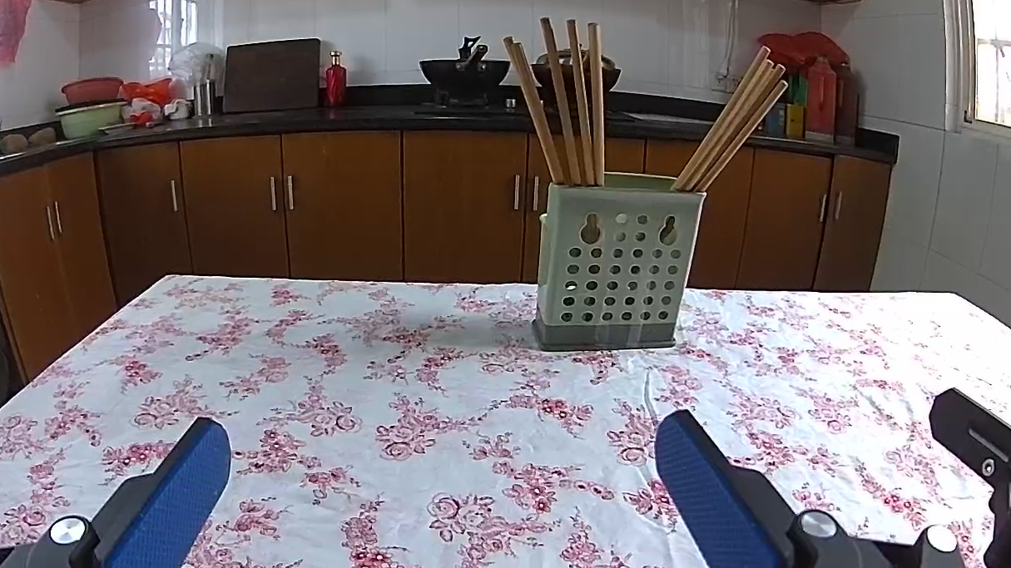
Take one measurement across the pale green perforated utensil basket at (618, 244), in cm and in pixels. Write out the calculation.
True size ≈ 15.5 cm
Opposite edges: (612, 348), (625, 173)
Apparent size = √((625 - 612)² + (348 - 173)²) = 175 px
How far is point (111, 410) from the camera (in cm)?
30.9
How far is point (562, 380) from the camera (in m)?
0.38
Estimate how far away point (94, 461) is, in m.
0.26
